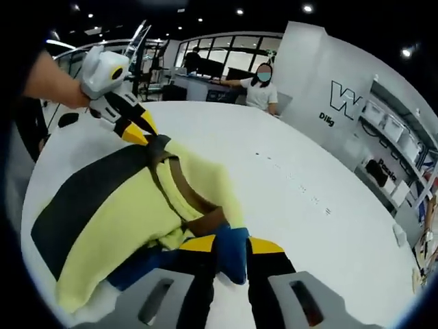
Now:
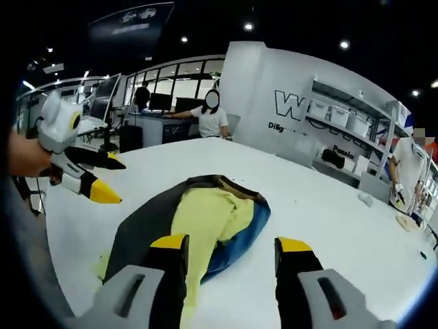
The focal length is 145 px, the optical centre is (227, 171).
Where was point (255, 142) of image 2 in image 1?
[302, 130]
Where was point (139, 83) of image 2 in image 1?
[192, 49]
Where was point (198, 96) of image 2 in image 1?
[252, 70]
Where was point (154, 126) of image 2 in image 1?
[199, 89]
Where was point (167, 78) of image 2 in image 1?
[221, 48]
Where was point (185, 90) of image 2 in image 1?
[239, 62]
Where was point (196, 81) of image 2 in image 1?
[251, 56]
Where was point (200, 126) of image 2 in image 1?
[248, 98]
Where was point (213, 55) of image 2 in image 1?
[270, 32]
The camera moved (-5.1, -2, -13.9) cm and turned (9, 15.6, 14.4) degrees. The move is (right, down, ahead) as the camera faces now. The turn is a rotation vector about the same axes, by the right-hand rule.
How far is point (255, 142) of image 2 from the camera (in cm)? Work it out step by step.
In image 1: (302, 130)
Lens distortion: too large to triangulate
Depth by eye ≈ 268.4 cm
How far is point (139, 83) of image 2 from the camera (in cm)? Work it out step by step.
In image 1: (192, 49)
Lens distortion: too large to triangulate
Depth by eye ≈ 429.1 cm
